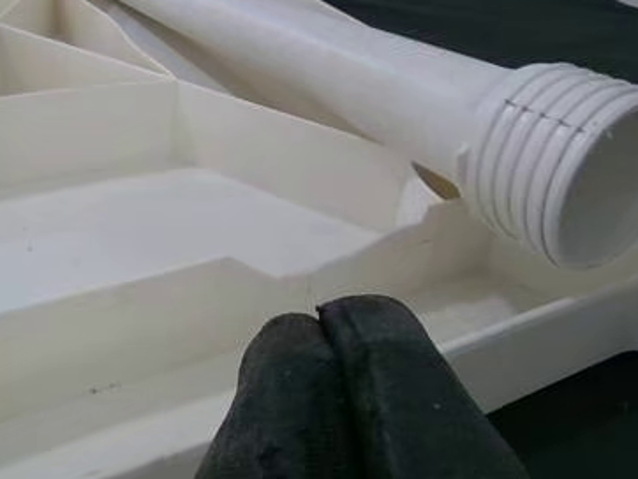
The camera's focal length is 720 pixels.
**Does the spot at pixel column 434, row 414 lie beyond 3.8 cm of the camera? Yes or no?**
Yes.

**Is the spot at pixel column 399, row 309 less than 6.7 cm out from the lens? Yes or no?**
No.

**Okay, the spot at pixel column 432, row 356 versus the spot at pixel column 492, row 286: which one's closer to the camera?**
spot at pixel column 432, row 356

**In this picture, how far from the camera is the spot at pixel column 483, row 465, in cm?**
6.2

